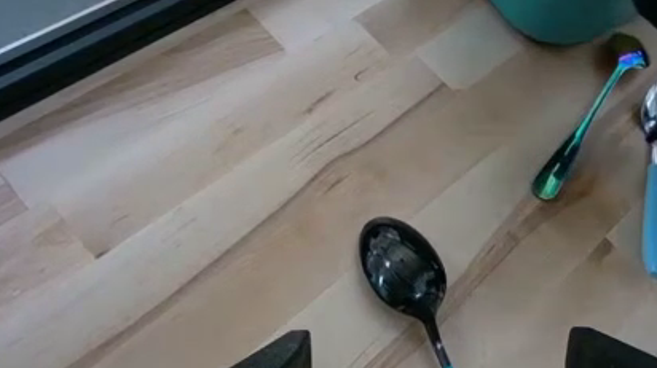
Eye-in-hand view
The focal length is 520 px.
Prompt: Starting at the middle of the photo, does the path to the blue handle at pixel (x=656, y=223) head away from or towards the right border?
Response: Towards.

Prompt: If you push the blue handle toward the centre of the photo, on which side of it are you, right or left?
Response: Right.

